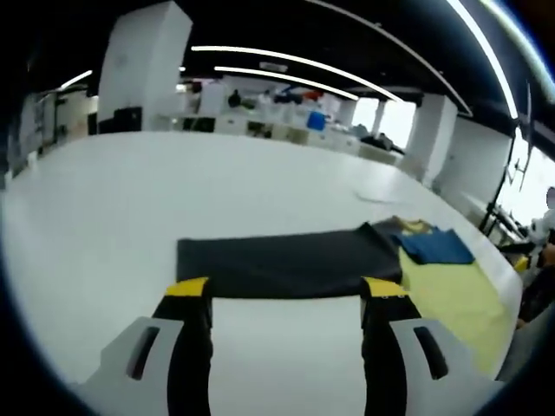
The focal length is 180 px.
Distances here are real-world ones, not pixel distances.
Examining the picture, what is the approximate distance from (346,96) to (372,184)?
6.434m

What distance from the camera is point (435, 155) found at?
9.758 ft

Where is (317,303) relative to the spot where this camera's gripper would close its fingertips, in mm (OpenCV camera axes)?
(39, 58, 55)

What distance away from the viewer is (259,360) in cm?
11.3

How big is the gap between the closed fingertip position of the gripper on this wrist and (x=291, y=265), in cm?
10.4

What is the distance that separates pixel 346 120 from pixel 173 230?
21.885 feet

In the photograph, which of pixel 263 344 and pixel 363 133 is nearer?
pixel 263 344

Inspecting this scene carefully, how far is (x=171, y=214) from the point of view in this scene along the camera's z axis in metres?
0.256

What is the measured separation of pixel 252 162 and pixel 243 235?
0.337 m

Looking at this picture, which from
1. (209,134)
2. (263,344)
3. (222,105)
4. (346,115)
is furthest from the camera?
(346,115)

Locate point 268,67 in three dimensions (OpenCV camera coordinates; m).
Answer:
(-0.520, -4.440, 4.738)

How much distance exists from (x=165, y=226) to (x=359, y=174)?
67.7 cm

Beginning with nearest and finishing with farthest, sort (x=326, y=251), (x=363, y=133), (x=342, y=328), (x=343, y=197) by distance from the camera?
(x=342, y=328)
(x=326, y=251)
(x=343, y=197)
(x=363, y=133)

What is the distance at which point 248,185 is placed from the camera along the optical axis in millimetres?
401

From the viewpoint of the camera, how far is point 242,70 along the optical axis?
4755 millimetres

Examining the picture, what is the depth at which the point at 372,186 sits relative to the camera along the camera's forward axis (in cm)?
58.8

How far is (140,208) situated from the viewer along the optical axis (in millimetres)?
246

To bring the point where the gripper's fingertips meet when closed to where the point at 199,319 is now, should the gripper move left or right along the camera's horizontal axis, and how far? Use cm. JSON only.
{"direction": "left", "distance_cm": 3.6}

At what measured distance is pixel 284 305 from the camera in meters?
0.170

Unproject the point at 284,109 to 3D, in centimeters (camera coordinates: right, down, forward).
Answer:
(0.5, -115.7, 204.2)

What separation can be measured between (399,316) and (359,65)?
526.6cm

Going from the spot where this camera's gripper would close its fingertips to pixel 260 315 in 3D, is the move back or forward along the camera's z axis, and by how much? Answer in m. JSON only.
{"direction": "forward", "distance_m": 0.030}

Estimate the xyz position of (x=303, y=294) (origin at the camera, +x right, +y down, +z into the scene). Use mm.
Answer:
(22, 100, 187)

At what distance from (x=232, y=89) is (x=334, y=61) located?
3.441 metres

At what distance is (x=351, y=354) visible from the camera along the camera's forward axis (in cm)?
12.5

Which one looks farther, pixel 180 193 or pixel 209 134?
pixel 209 134

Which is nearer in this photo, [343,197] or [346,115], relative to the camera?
[343,197]
